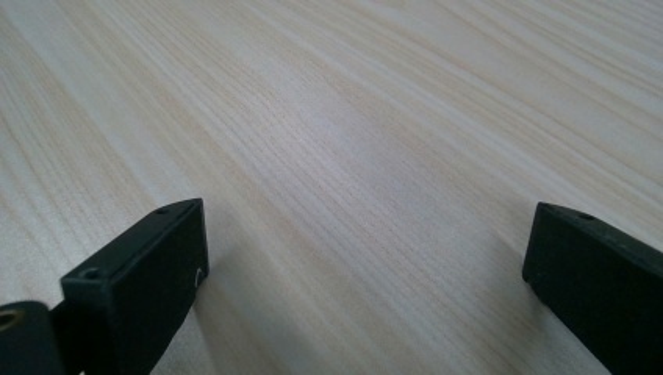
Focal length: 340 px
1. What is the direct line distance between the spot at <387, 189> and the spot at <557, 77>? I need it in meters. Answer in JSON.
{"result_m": 0.087}
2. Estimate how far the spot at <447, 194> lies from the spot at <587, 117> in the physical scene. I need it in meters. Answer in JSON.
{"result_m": 0.064}
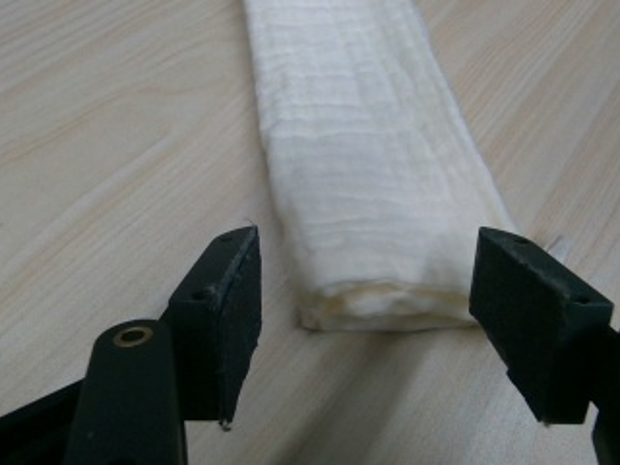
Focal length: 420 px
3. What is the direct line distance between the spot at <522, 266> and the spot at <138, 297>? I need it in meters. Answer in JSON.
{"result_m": 0.107}
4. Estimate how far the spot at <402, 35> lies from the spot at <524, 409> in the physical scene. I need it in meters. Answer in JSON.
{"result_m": 0.158}
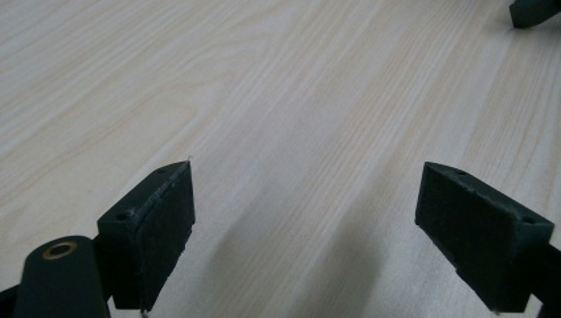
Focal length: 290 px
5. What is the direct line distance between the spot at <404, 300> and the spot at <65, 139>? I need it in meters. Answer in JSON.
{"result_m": 0.173}
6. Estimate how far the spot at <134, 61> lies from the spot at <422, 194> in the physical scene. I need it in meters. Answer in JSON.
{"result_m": 0.169}
